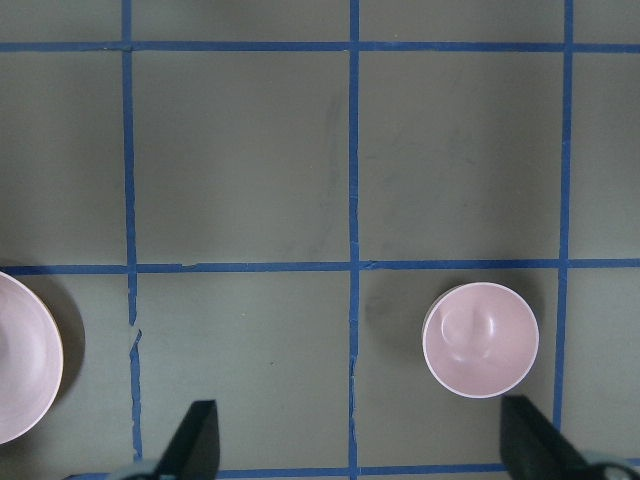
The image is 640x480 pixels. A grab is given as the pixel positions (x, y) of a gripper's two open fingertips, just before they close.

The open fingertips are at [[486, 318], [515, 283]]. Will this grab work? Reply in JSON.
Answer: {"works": true}

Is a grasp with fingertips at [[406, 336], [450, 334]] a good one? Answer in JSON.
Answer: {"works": true}

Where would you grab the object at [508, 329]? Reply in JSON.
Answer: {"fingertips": [[430, 383], [455, 351]]}

